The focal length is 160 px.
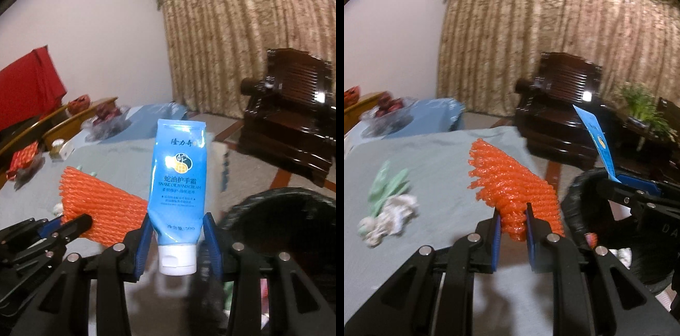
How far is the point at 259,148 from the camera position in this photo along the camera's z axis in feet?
3.564

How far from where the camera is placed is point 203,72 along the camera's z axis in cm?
187.7

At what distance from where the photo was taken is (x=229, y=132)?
63.73 inches

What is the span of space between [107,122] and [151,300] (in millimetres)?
653

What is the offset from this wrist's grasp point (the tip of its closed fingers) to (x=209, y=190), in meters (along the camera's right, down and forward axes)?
(0.071, 0.001, 0.176)

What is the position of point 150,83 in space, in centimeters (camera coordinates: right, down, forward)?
(-27.5, -125.0, 209.7)

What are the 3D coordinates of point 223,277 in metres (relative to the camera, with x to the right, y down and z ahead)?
(0.026, 0.052, 0.059)

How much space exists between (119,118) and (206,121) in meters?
1.535

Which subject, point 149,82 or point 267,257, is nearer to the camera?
point 267,257

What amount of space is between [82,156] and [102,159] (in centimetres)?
14.1

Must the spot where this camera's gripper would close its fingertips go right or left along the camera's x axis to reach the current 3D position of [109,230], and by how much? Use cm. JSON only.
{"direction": "left", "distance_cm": 7.0}

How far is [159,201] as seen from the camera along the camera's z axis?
112mm

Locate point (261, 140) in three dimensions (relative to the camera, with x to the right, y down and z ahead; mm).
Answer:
(705, -217, 1036)

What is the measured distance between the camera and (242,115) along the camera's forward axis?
1861 millimetres

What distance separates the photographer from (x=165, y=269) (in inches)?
3.63

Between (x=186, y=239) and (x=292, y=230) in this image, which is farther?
(x=292, y=230)

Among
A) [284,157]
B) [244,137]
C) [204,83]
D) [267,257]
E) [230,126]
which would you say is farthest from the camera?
[204,83]

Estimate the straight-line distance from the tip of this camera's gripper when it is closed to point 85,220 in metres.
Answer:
0.092

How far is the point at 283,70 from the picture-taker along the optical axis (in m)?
1.016

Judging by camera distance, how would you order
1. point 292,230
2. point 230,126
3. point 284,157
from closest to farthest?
point 292,230, point 284,157, point 230,126

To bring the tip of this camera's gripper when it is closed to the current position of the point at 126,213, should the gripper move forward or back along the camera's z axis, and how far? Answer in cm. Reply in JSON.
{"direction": "forward", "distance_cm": 3.0}

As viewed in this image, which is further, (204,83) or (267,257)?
(204,83)

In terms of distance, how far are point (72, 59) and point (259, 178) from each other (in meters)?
2.150

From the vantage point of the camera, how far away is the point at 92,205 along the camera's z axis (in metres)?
0.150

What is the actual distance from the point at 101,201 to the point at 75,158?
1.760ft

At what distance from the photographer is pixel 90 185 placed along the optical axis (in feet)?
0.515

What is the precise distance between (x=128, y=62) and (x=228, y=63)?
1.287 m
